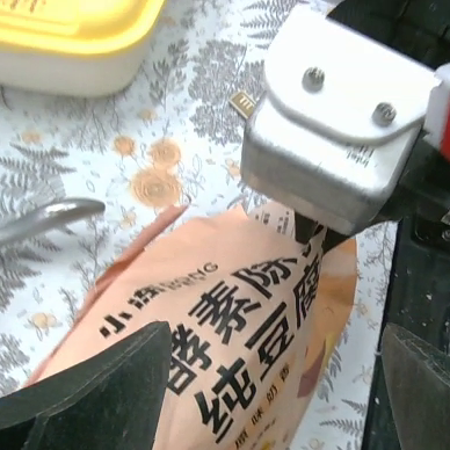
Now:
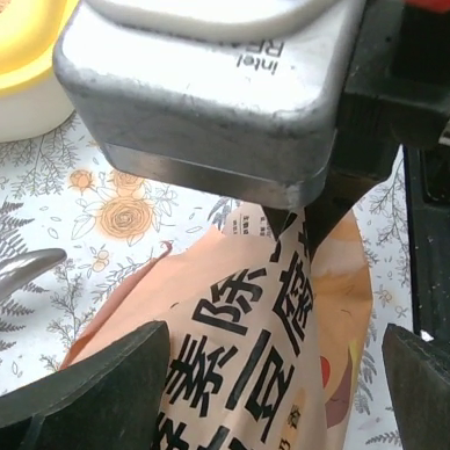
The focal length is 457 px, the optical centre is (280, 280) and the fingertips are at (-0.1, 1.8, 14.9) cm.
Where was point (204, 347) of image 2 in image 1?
[234, 293]
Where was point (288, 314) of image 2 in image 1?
[300, 296]
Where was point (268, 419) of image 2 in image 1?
[268, 365]
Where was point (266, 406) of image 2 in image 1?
[269, 355]
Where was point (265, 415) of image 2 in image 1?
[266, 362]
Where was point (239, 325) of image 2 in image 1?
[266, 290]
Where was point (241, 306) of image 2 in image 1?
[272, 278]
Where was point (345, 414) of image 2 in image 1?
[309, 392]
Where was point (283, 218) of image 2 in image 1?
[311, 226]
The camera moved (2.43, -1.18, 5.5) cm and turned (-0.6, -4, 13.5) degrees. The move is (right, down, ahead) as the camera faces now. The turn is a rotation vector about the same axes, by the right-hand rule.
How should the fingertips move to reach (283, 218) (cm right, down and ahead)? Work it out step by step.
Match in image 1: (311, 226)
Lens distortion: small
Without the rotation = (311, 226) rotated by (0.6, 4, -13.5) degrees = (329, 211)
Shift in x = 329 - 283 = 46 px
Pixels from centre = 329 - 280 = 49 px
Depth = (focal length * move right - pixels from centre * move ahead) / shift = (457 * 2.43 - 49 * 5.5) / 46 = (1110.51 - 269.5) / 46 = 841.01 / 46 = 18.3 cm
Right of the camera = (x - centre x) * depth / focal length = (283 - 280) * 18.3 / 457 = 0.1 cm
Down from the camera = (y - centre y) * depth / focal length = (218 - 280) * 18.3 / 457 = -2.5 cm
Offset = (right, down, depth) - fingertips = (0.1, -2.5, 18.3) - (-0.1, 1.8, 14.9) = (0.2, -4.3, 3.4) cm
If I closed now, would that point be between the fingertips? no
